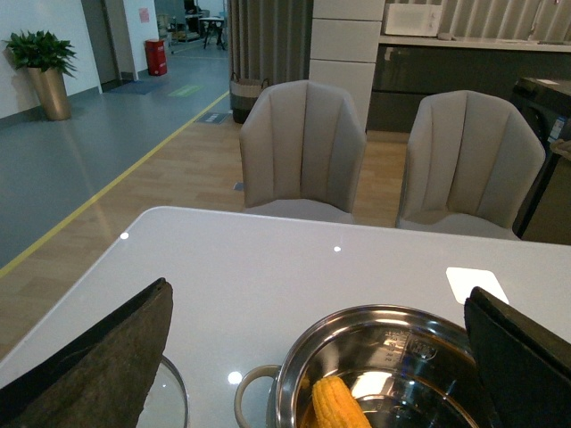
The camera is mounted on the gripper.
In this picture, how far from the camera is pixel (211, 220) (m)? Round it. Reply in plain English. The depth at pixel (211, 220) is 0.8 m.
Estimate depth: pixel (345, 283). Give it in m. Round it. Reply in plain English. The estimated depth of pixel (345, 283) from the camera is 0.6 m.
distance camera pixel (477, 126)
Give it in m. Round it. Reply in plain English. Measured from the camera, pixel (477, 126) is 1.3 m away.
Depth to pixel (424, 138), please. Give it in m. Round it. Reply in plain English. The camera is separated from pixel (424, 138) by 1.3 m.
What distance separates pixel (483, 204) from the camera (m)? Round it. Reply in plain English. The camera is separated from pixel (483, 204) by 1.4 m.
